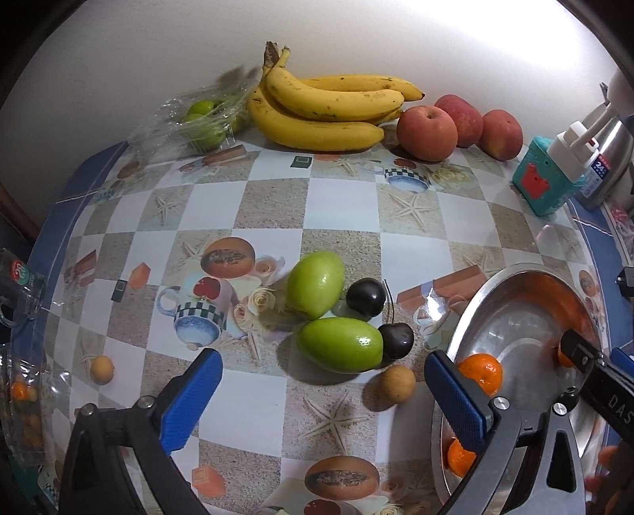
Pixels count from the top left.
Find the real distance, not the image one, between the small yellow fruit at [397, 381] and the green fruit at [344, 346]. Around 4.3 cm.
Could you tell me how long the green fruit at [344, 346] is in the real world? Around 5.4 cm.
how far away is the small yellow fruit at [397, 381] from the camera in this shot Around 14.1 cm.
